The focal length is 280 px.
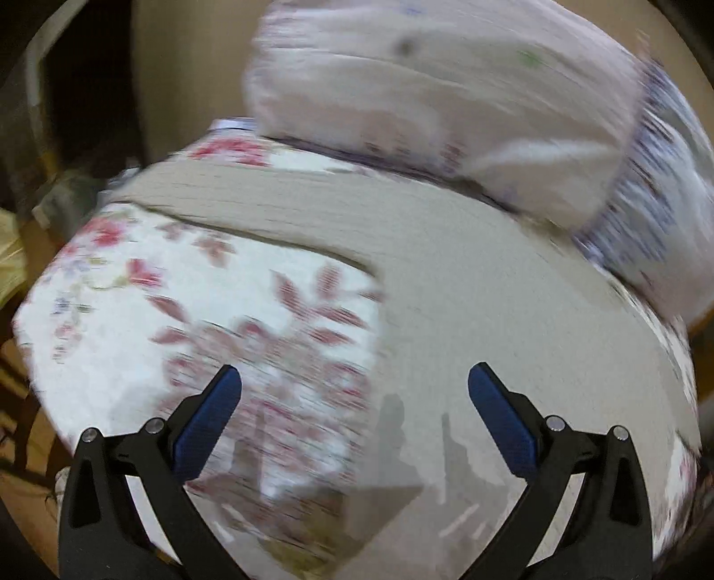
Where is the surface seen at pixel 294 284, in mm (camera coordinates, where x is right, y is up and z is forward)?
(-47, 8, 205)

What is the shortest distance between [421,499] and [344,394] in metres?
0.08

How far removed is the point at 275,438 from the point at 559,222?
39.7 cm

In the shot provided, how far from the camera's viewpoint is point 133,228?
21.2cm

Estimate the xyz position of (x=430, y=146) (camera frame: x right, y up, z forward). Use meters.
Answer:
(0.089, 0.179, 0.288)

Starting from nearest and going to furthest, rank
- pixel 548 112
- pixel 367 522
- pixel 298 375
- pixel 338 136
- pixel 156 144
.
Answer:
pixel 367 522 < pixel 298 375 < pixel 548 112 < pixel 338 136 < pixel 156 144

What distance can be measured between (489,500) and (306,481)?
120 mm

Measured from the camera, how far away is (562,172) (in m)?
0.24

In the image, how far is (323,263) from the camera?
0.22m

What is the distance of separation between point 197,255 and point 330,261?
0.12 metres

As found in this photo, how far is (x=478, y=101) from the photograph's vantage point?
22.6 cm

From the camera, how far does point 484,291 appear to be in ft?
0.77

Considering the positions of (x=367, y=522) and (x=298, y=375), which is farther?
(x=298, y=375)

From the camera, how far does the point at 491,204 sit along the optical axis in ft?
1.03

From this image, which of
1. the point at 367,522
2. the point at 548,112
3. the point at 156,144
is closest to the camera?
the point at 367,522

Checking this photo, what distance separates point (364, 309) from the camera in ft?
0.66

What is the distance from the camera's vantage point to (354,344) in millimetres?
184

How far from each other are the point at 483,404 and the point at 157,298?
226 millimetres

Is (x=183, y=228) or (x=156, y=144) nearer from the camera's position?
(x=183, y=228)

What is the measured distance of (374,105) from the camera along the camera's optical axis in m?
0.26

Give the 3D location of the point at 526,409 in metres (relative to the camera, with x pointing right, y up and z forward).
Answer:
(0.057, -0.038, 0.073)

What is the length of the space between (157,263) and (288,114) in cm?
24.6

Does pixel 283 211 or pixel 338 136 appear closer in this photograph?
pixel 283 211
